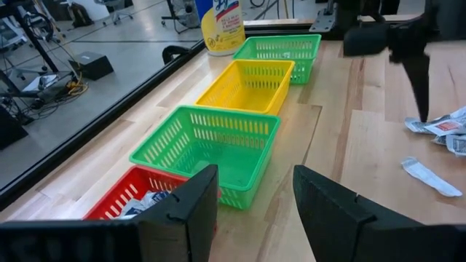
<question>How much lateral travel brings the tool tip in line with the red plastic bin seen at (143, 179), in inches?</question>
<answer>For the red plastic bin seen at (143, 179): 4.4 inches left.</answer>
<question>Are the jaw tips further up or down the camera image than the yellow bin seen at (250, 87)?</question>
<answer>The jaw tips are further down in the camera image.</answer>
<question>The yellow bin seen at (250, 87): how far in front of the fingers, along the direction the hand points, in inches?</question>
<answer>Roughly 13.8 inches.</answer>
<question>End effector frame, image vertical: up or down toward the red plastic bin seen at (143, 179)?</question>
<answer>Down from the camera's view.</answer>
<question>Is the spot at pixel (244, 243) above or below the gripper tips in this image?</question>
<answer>The spot at pixel (244, 243) appears below the gripper tips in the image.</answer>
